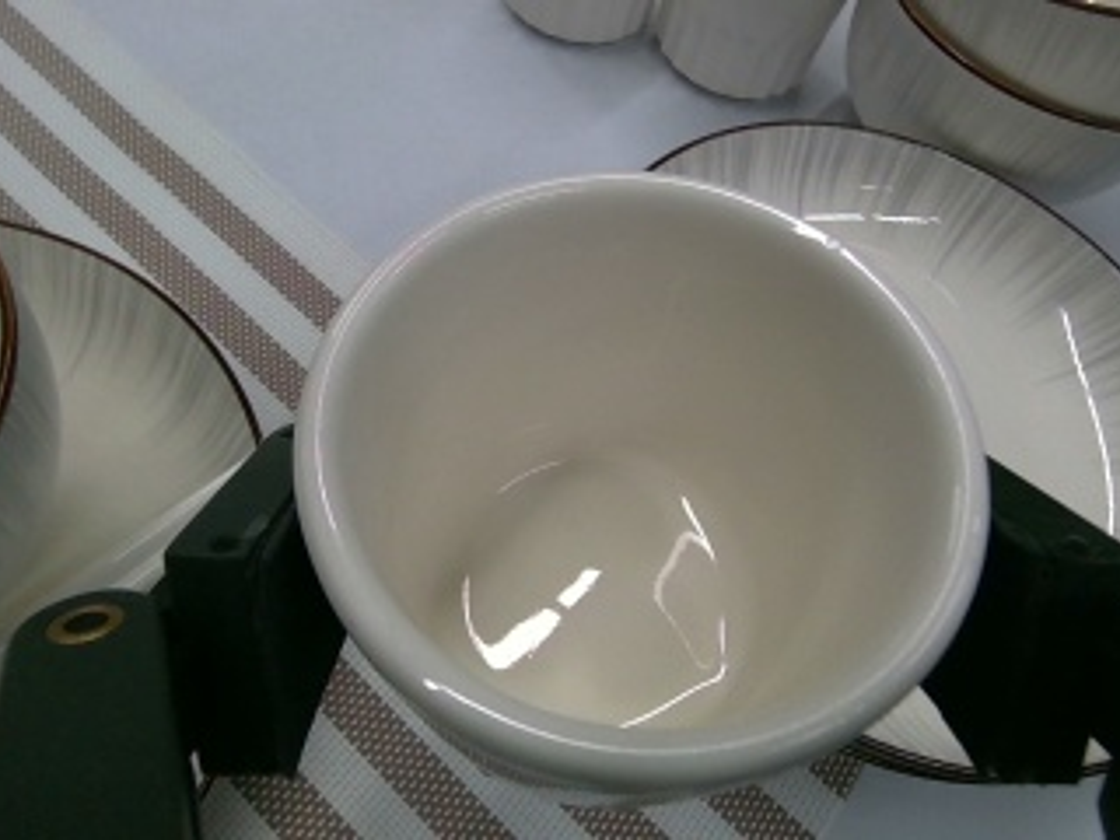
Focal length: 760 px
How wide should I open the fingers to get around the bowl at (638,467)?

63 millimetres

How far from the camera would you say the bowl at (638,467) is?

121 millimetres

